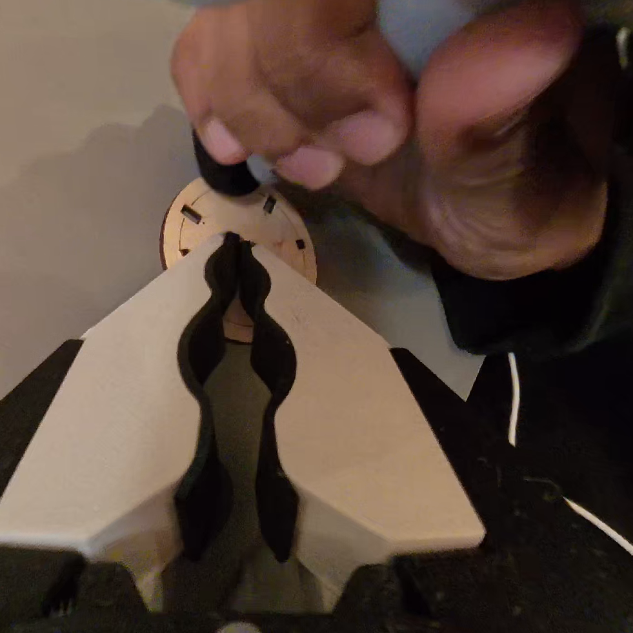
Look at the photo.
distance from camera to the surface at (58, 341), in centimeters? Roughly 11.7 cm
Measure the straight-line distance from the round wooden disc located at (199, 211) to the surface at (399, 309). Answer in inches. Roughly 3.4 in
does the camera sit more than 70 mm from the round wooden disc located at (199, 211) Yes
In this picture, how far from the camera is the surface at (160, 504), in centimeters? Roughly 6.7 cm
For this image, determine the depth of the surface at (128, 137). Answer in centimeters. Roughly 13.9 cm
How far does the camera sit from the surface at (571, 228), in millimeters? Roughly 125 mm
